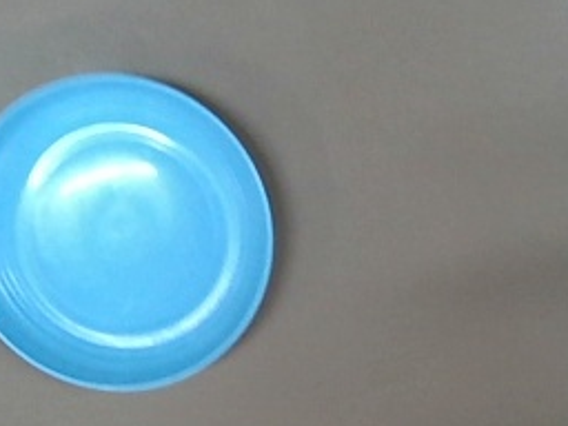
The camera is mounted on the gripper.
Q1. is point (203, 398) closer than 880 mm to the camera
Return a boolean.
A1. True

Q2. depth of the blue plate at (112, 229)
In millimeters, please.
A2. Around 566 mm

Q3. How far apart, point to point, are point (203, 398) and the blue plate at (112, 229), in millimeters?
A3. Around 128 mm

